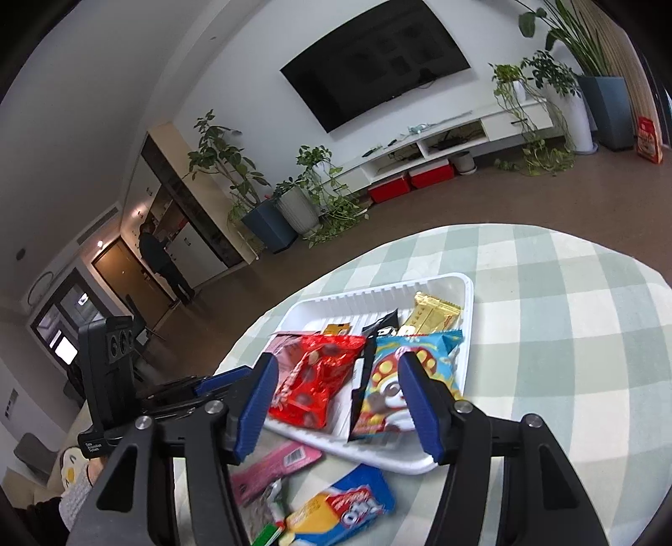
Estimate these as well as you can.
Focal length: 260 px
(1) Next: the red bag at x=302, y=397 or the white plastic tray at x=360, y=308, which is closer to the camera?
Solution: red bag
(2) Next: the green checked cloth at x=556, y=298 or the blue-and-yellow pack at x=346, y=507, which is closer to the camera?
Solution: blue-and-yellow pack
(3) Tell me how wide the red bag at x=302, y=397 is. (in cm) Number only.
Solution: 5.1
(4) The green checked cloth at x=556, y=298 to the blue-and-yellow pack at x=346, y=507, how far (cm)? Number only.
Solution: 24.7
